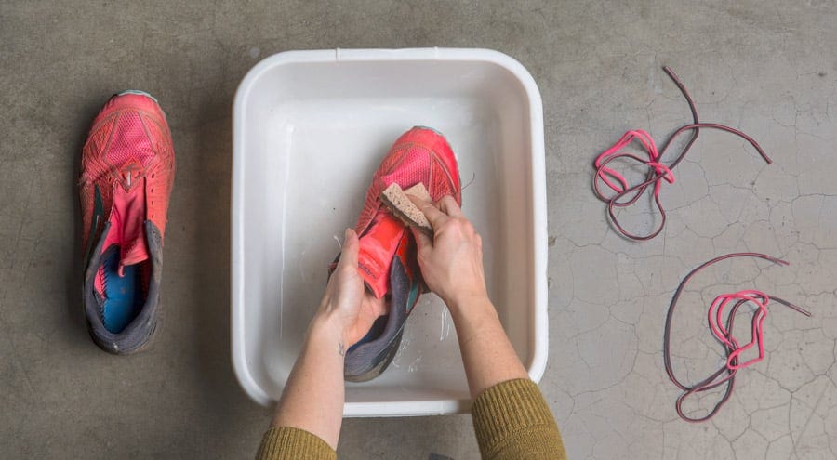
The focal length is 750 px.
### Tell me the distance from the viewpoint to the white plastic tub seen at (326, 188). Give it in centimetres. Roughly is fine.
Approximately 79 cm.

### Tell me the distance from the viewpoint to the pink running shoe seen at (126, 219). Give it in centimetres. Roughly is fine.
Approximately 74 cm.

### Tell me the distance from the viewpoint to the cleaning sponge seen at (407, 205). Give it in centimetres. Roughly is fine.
Approximately 70 cm.

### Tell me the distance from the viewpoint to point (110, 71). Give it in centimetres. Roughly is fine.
Approximately 82 cm.

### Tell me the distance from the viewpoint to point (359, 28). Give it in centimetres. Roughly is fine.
Approximately 83 cm.

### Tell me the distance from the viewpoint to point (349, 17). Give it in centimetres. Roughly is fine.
Approximately 83 cm.

